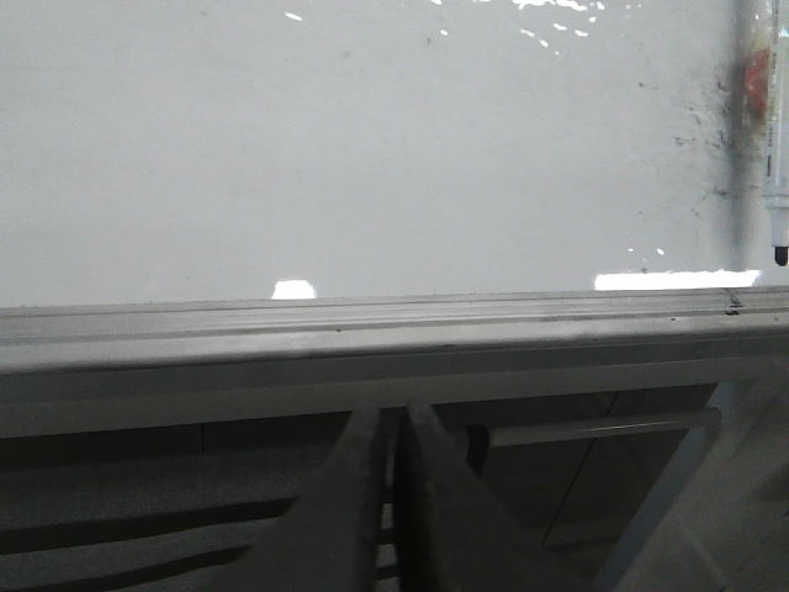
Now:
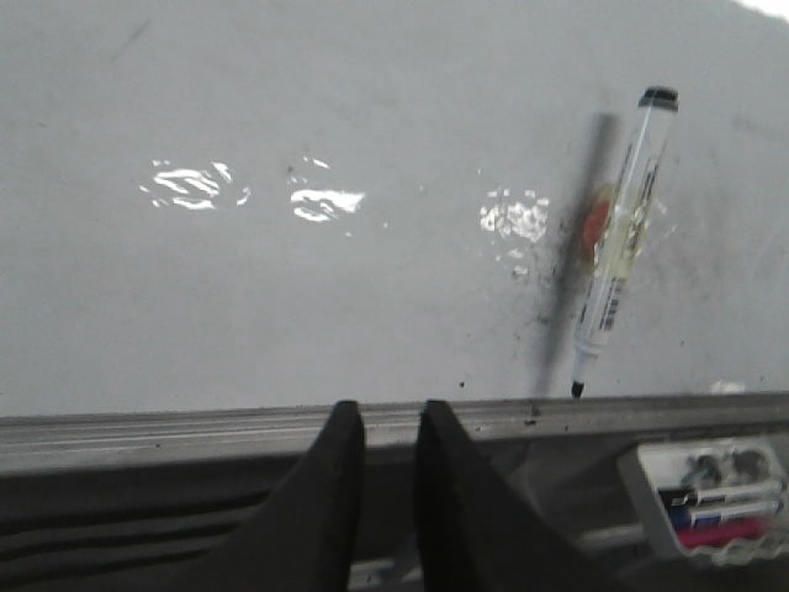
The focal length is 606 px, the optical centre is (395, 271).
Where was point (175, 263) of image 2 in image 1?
[333, 141]
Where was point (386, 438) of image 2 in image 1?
[571, 329]
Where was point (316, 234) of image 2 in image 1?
[463, 107]
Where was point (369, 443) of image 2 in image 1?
[551, 335]
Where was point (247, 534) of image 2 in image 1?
on the gripper
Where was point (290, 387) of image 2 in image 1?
[460, 272]
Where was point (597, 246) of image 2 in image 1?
[767, 86]
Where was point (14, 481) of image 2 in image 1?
[205, 366]
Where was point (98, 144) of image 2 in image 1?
[252, 28]
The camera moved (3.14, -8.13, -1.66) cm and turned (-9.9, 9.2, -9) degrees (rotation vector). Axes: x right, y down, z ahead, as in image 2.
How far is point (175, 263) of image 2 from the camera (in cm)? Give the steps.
Same point in image 1: (333, 141)
Lens distortion: small
Without the rotation = (333, 141) rotated by (9.9, -9.2, 9) degrees = (258, 4)
Disparity in y = 4 - 263 = -259 px
Pixels from centre = 4 - 271 = -267 px
Depth = (focal length * move down - pixels from centre * move ahead) / disparity = (606 * (-8.13) - (-267) * (-1.66)) / (-259) = (-4926.78 - 443.22) / (-259) = -5370 / (-259) = 20.7 cm
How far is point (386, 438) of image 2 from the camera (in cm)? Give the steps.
Same point in image 1: (571, 329)
Lens distortion: small
Without the rotation = (571, 329) rotated by (9.9, -9.2, 9) degrees = (466, 242)
Disparity in y = 242 - 438 = -196 px
Pixels from centre = 242 - 271 = -29 px
Depth = (focal length * move down - pixels from centre * move ahead) / disparity = (606 * (-8.13) - (-29) * (-1.66)) / (-196) = (-4926.78 - 48.14) / (-196) = -4974.92 / (-196) = 25.4 cm
